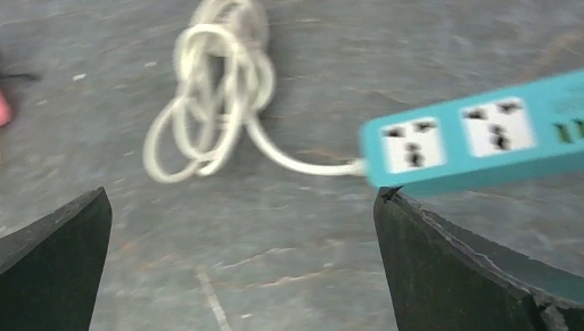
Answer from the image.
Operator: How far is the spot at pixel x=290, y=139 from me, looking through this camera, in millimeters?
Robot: Looks like 388 mm.
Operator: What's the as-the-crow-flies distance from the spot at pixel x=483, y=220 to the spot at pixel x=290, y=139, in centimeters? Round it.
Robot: About 15 cm.
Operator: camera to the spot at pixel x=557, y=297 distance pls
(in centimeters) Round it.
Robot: 7 cm, roughly.
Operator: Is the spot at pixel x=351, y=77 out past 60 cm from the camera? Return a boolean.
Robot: False
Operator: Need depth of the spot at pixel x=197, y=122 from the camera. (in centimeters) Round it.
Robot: I'd estimate 43 cm.
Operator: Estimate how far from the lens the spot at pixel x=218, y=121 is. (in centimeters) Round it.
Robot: Roughly 41 cm from the viewpoint.
